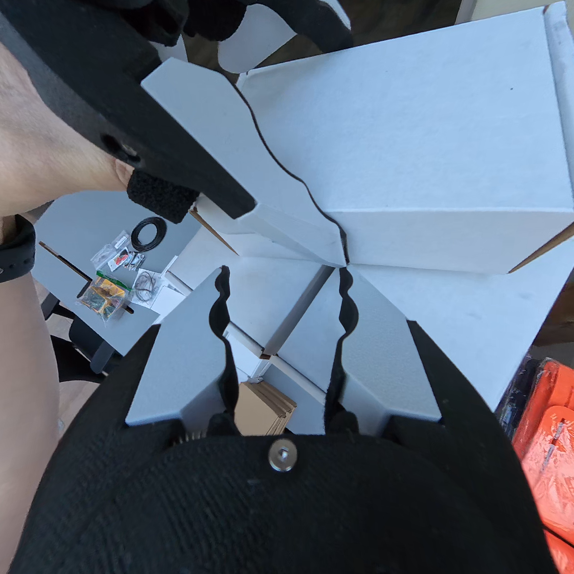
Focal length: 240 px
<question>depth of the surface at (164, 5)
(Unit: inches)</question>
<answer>2.5</answer>
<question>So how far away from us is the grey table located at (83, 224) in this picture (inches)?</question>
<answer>54.9</answer>
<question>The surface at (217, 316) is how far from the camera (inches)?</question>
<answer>3.9</answer>
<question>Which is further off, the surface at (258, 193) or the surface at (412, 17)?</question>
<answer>surface at (412, 17)</answer>
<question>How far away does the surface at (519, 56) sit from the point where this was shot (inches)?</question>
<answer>3.9</answer>
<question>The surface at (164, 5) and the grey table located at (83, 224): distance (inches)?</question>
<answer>70.0</answer>
